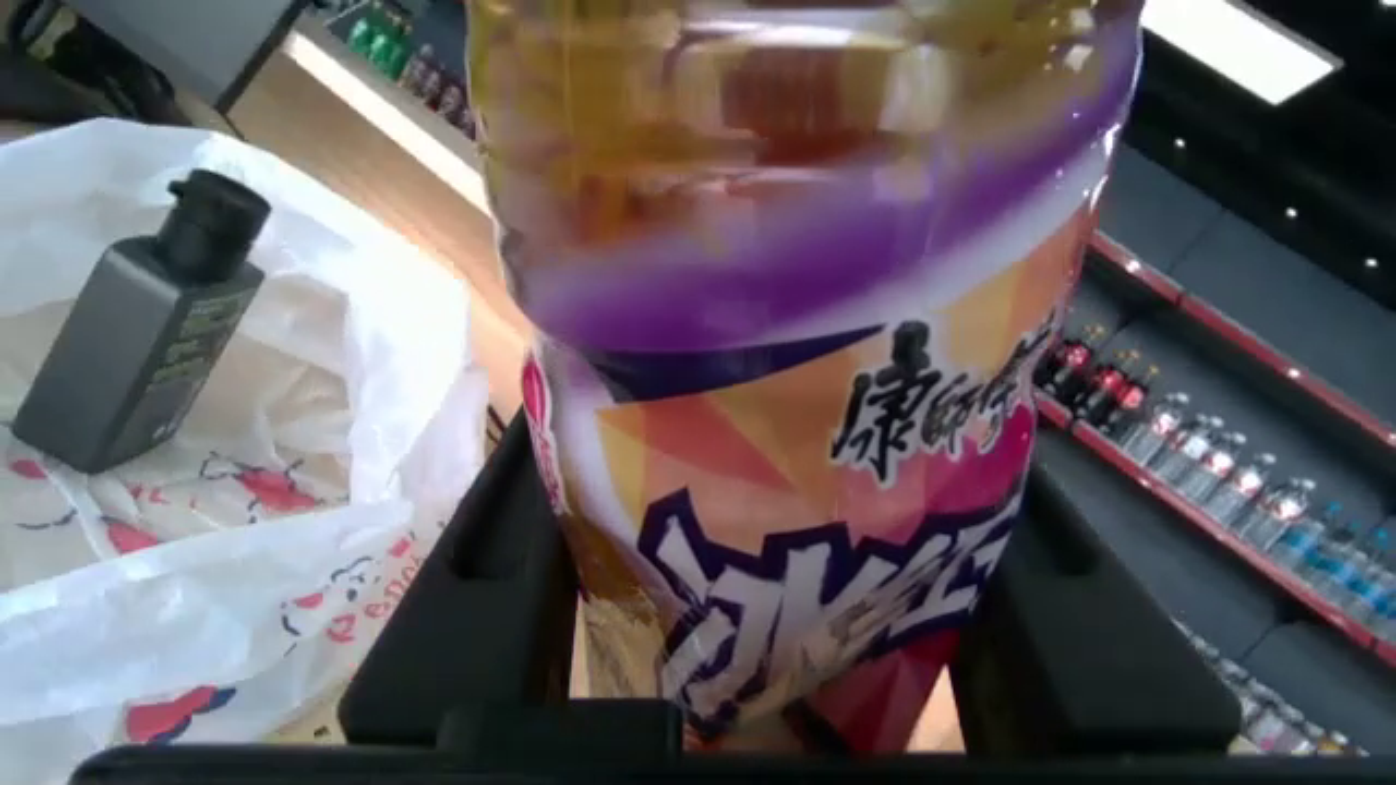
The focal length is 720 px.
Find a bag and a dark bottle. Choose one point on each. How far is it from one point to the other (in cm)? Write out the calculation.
Bag: at (210, 565), depth ≈ 22.2 cm
Dark bottle: at (171, 284), depth ≈ 28.8 cm
Difference in the image plane ≈ 11.5 cm
Depth difference = 28.8 − 22.2 = 6.6 cm
Total distance = √(difference in the image plane² + depth difference²) = √(11.5² + 6.6²) = 13.3 cm
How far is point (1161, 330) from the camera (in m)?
2.145
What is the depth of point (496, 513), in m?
0.089
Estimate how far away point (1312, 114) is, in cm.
206.3
